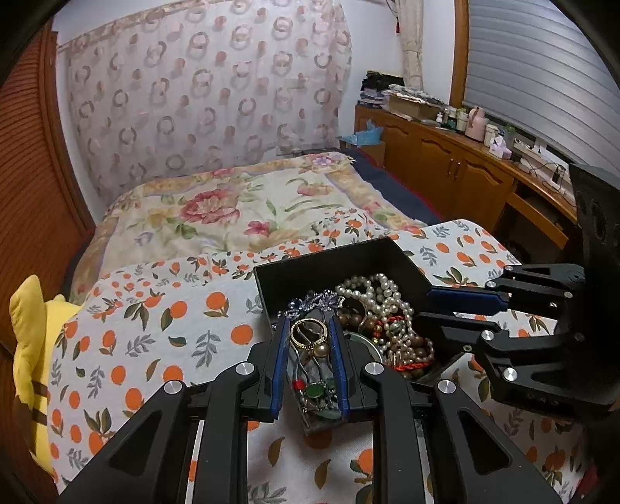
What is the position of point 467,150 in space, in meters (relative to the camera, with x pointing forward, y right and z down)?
(1.037, 0.910, -0.655)

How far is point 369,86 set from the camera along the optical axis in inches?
63.24

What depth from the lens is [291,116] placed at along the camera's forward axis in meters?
1.683

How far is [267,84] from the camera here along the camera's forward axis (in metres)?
1.435

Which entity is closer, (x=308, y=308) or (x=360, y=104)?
(x=308, y=308)

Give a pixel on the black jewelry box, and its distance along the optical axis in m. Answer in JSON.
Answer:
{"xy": [271, 289], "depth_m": 0.198}

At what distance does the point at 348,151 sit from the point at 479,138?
0.926 metres

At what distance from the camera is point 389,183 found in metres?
1.038

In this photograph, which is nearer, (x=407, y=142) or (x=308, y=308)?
(x=308, y=308)

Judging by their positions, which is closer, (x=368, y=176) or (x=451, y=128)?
(x=368, y=176)

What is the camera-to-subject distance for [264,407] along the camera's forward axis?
2.61 inches

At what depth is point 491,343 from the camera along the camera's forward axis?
8.8cm

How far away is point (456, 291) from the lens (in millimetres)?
136

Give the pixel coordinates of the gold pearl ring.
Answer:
[310, 336]

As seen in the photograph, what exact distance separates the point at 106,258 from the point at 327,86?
6.345ft

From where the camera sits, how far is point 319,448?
0.440ft

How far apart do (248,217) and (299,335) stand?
73.1 centimetres

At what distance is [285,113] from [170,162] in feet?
3.277

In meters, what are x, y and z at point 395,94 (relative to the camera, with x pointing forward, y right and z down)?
(1.314, 0.620, -1.219)
